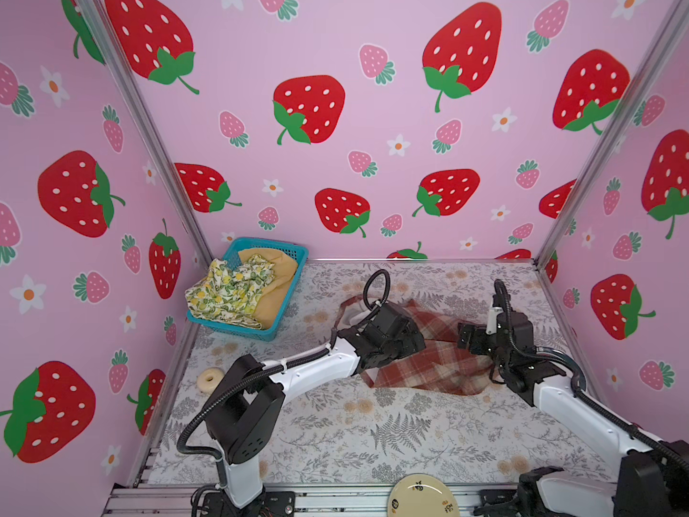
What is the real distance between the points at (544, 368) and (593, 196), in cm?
67.2
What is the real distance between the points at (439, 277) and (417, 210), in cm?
24.2
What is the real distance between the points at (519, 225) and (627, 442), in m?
0.859
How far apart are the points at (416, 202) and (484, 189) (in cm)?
20.9
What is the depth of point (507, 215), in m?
1.137
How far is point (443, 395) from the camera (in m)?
0.927
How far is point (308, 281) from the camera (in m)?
1.188
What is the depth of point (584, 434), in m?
0.511
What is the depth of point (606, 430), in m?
0.481
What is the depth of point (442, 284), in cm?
118.7
